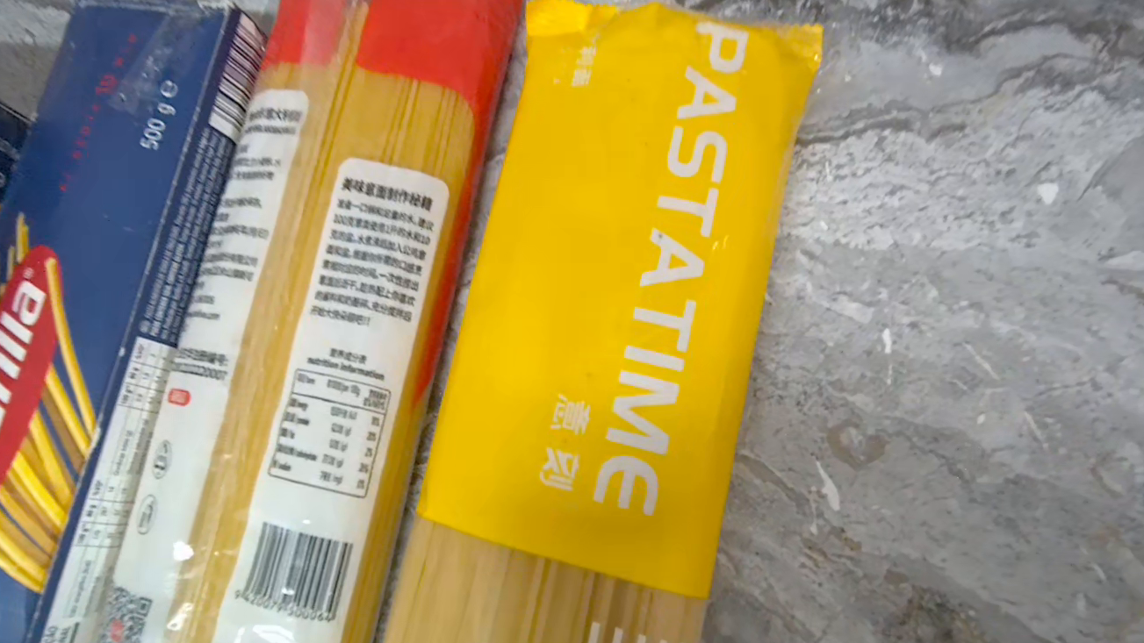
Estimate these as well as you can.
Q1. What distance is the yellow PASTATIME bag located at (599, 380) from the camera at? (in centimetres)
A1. Roughly 15.1 centimetres from the viewpoint.

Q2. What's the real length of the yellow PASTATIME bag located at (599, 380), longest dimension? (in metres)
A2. Around 0.147 metres, longest side.

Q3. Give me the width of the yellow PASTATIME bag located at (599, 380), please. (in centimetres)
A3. Approximately 7.8 centimetres.

